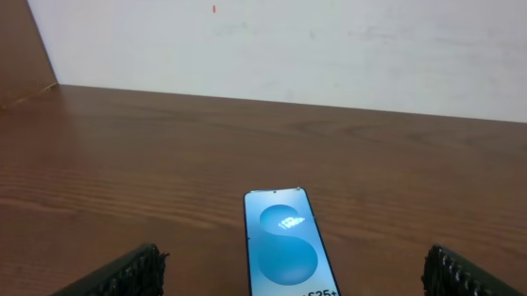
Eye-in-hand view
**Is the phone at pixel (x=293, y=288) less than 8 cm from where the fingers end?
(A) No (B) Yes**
(A) No

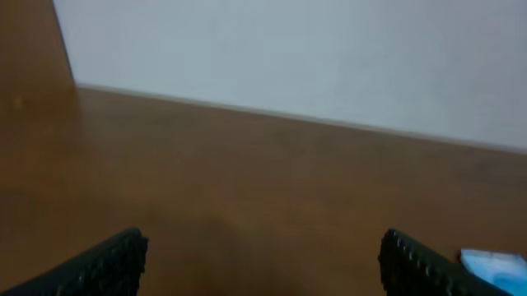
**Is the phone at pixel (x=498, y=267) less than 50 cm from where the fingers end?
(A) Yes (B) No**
(A) Yes

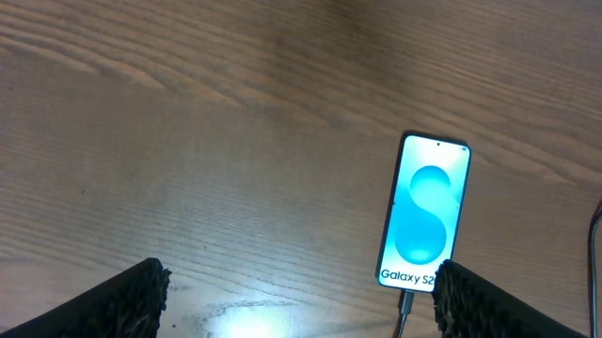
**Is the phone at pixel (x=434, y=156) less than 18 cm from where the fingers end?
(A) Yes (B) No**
(B) No

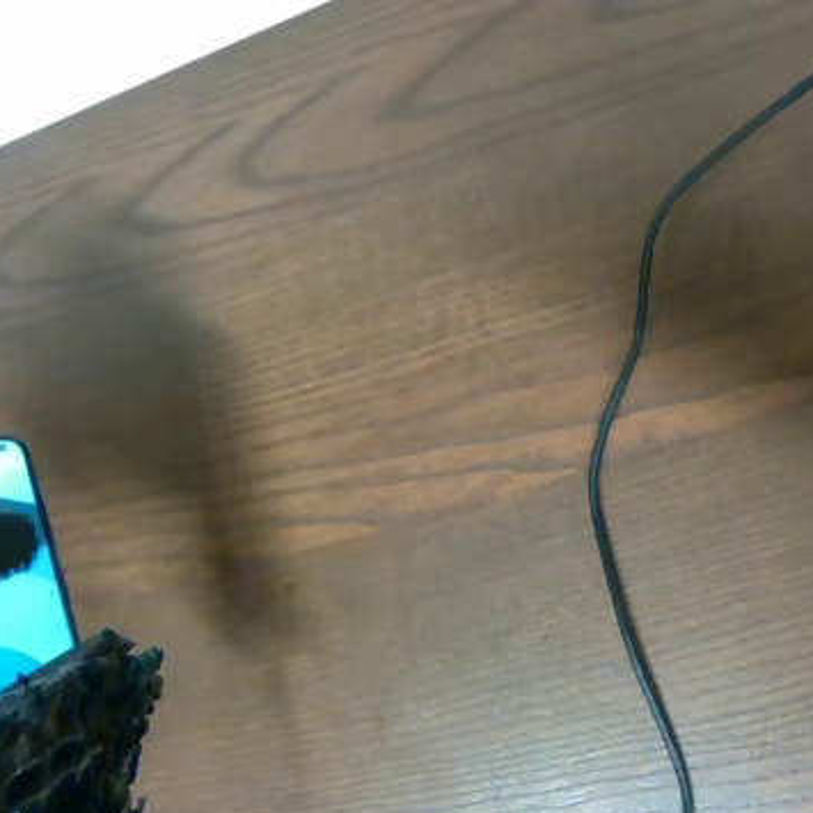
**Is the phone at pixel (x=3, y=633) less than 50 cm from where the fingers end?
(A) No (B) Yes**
(B) Yes

